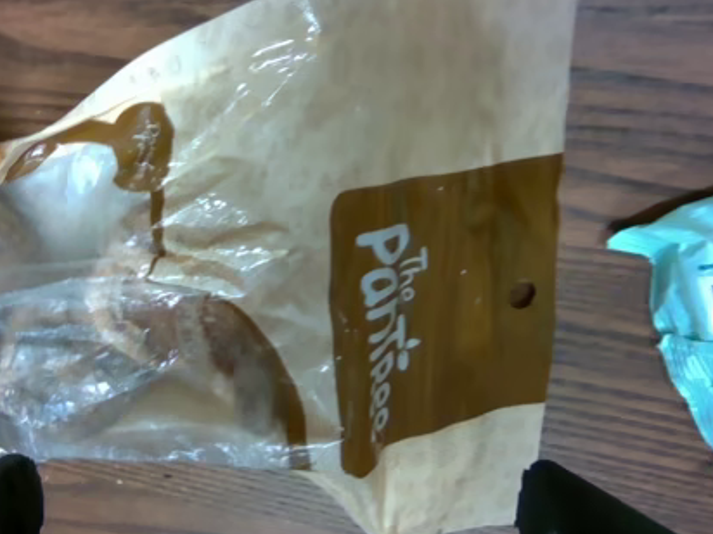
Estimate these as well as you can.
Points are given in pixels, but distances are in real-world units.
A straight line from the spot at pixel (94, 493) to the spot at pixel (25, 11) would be 6.6 inches long.
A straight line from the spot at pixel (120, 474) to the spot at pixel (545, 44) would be 7.5 inches long.
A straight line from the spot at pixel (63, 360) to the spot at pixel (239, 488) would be 3.2 inches long.
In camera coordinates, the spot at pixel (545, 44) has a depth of 5.2 inches.
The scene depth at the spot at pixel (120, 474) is 7.7 inches.
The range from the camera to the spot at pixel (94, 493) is 7.9 inches.
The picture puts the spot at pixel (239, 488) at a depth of 7.5 inches.
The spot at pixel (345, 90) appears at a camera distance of 5.0 inches.
